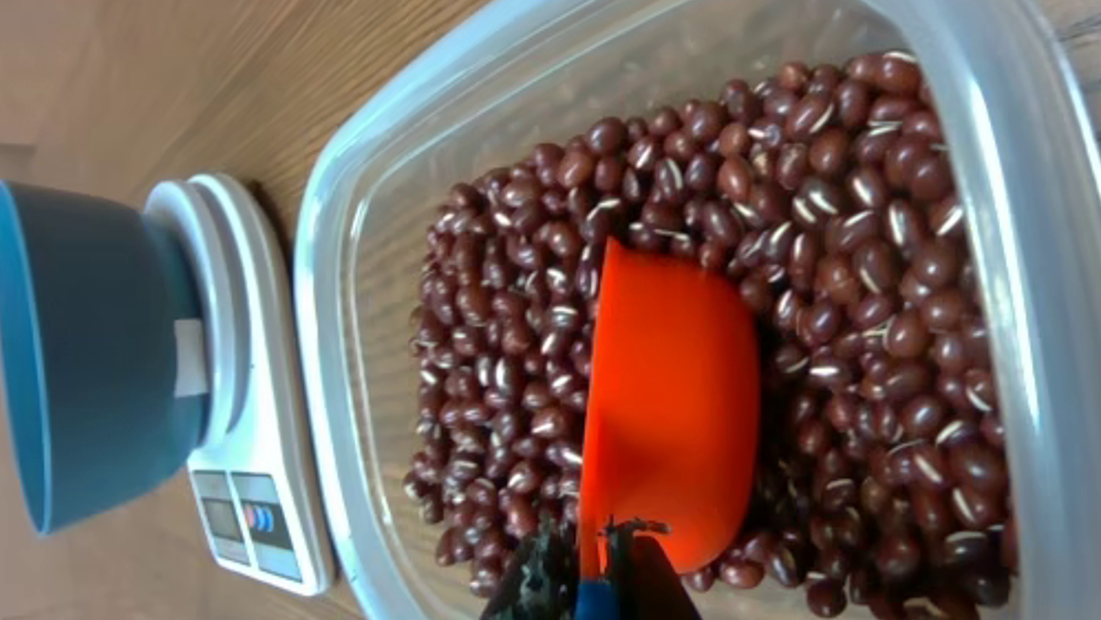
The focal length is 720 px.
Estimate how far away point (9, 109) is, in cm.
80.0
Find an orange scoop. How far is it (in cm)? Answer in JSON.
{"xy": [671, 411], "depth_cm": 11.5}
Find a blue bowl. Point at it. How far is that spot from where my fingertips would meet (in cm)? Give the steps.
Where the fingertips would meet: pixel (612, 571), depth ~ 9.5 cm
Blue bowl: pixel (98, 312), depth ~ 29.4 cm
Forward = object depth - fingertip depth = 29.4 - 9.5 = 19.9 cm
Right of the fingertips ~ -21.3 cm
Down from the fingertips ~ -3.3 cm
Straight-line distance = sqrt(forward**2 + right**2 + down**2) = sqrt(19.9**2 + (-21.3)**2 + (-3.3)**2) = 29.3 cm
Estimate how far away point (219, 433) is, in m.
0.36
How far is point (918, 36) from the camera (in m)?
0.07
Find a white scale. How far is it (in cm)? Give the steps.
Position in the image: (250, 464)
Opposite edges: (205, 174), (272, 583)
Size in pixels = sqrt((272 - 205)**2 + (583 - 174)**2) = 414 px
True size ~ 21.5 cm
Distance = focal length * true size / size in pixels = 720 * 21.5 / 414 = 37.4 cm
